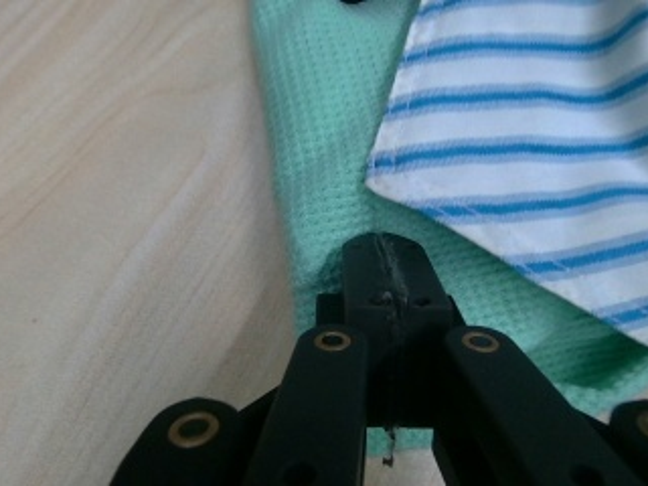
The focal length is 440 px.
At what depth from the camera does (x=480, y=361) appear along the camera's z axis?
0.211 ft

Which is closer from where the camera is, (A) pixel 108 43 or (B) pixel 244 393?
(B) pixel 244 393

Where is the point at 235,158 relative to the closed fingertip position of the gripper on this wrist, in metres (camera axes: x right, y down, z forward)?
(-0.039, -0.031, 0.013)

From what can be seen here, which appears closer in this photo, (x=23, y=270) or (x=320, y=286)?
(x=320, y=286)

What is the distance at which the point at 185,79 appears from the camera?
0.13 m

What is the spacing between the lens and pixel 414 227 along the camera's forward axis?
0.09m

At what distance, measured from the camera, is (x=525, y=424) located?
5.2 cm

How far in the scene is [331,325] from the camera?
75mm

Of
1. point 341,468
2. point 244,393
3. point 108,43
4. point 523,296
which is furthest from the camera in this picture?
point 108,43

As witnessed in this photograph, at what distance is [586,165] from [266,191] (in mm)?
89

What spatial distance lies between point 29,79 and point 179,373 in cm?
9.5

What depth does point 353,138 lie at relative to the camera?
0.10m

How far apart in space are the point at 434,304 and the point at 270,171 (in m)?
0.07

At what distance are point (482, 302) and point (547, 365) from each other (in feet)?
0.07

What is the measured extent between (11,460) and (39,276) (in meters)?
0.04

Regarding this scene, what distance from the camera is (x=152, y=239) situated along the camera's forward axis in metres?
0.12

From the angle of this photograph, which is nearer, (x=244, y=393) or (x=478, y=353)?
(x=478, y=353)

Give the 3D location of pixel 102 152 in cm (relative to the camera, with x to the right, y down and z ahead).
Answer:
(-6.2, -2.5, 12.4)

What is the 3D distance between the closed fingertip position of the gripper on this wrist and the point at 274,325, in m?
0.03

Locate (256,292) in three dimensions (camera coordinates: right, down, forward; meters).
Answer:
(-0.018, 0.013, 0.117)

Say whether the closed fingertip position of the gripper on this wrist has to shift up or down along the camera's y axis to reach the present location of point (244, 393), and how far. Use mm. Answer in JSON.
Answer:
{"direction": "down", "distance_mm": 30}

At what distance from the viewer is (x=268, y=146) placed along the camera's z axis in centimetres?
12.7

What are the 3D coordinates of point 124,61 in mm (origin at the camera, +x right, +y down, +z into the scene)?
(-59, -54, 132)

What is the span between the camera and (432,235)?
0.301ft

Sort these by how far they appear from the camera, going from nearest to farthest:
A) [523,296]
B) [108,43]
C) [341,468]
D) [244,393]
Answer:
[341,468] < [523,296] < [244,393] < [108,43]

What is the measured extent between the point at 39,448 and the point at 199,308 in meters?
0.05

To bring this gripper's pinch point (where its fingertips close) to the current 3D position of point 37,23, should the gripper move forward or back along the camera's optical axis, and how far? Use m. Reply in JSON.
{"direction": "forward", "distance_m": 0.021}
